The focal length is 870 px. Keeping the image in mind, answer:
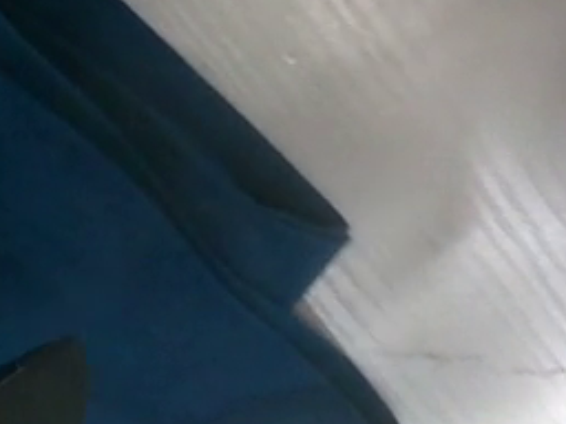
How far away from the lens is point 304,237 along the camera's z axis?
0.181m

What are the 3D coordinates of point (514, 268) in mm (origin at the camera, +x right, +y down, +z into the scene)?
(52, 13, 189)

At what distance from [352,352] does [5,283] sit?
7.6 cm

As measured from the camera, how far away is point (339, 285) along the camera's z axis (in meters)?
0.188

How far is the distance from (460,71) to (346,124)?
0.026m

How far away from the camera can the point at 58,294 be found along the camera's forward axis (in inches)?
7.11

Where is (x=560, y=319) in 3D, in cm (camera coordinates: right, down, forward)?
(6.4, 2.5, 19.4)

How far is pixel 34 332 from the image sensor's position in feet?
0.600

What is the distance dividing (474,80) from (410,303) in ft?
0.166

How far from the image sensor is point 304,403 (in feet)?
0.635

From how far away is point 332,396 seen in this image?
19.4cm

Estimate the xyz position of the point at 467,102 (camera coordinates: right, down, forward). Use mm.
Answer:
(38, -22, 177)

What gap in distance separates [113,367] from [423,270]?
7.0cm

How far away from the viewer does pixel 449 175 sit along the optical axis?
0.182m

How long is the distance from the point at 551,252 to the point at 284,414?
0.230 ft

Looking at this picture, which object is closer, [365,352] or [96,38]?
[96,38]

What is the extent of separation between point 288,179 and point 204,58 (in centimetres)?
2.9

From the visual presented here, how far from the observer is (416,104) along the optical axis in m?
0.177

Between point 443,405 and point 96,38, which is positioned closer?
point 96,38

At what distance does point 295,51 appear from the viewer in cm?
17.2

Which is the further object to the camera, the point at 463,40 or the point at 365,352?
the point at 365,352
